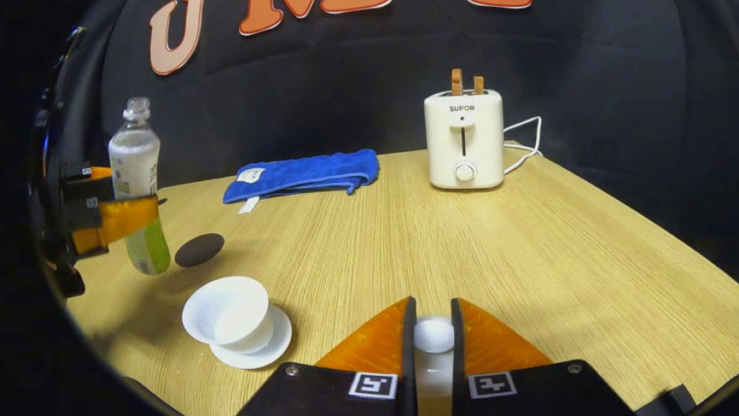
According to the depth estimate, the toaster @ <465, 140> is 37.3 cm from the camera.
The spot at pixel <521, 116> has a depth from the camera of 55.9 cm.
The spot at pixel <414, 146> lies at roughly 63.6 cm from the camera.
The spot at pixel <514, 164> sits 46.2 cm from the camera.
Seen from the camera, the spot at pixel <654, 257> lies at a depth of 16.1 cm.
